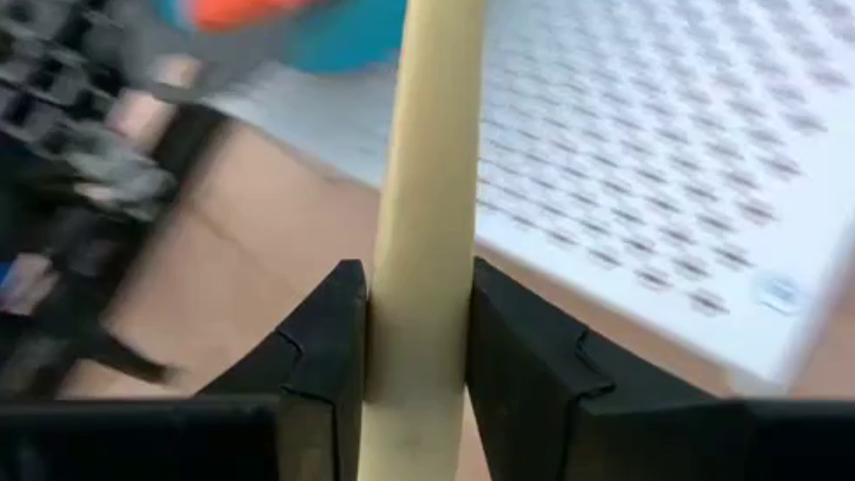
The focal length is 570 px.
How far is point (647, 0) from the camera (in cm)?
21.5
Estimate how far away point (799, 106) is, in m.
0.17
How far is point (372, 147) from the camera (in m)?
0.26
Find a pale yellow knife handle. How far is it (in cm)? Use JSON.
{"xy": [425, 235], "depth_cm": 9.1}
